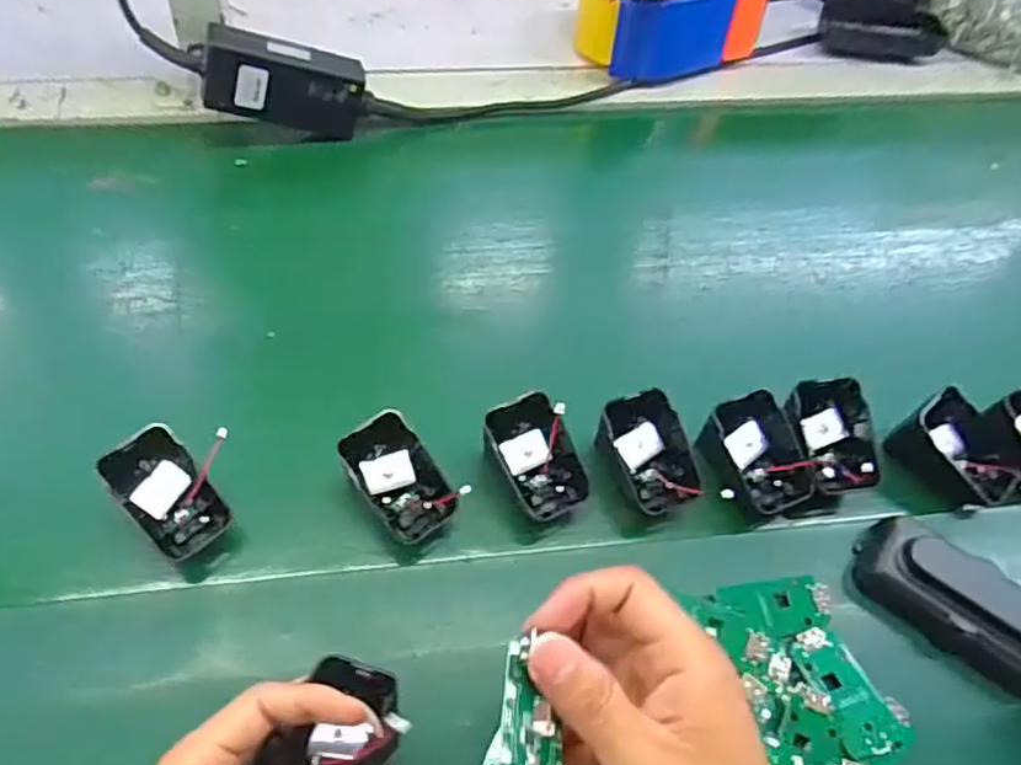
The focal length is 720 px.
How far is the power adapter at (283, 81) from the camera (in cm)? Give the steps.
Edges: (204, 63), (363, 106)
Physical size ~ 12.4 cm
Size in the image = sqrt((363 - 204)**2 + (106 - 63)**2) = 165 px
Distance from the camera = focal length * physical size / size in the image = 720 * 12.4 / 165 = 54.1 cm
